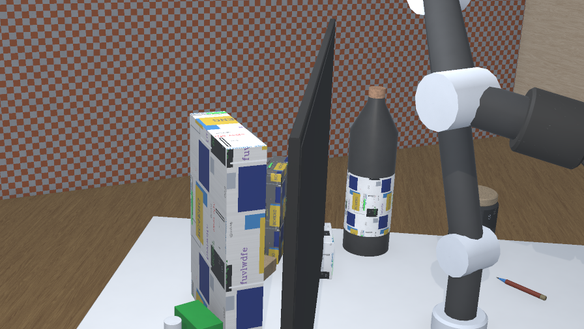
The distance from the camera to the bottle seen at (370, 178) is 132.1 cm.
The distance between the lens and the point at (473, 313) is 109.6 cm.
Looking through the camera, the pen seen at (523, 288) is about 125.8 cm away.
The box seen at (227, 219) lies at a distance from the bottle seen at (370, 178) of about 40.9 cm.
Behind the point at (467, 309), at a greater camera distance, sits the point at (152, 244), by 29.7 cm.
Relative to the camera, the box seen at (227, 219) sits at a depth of 98.5 cm.
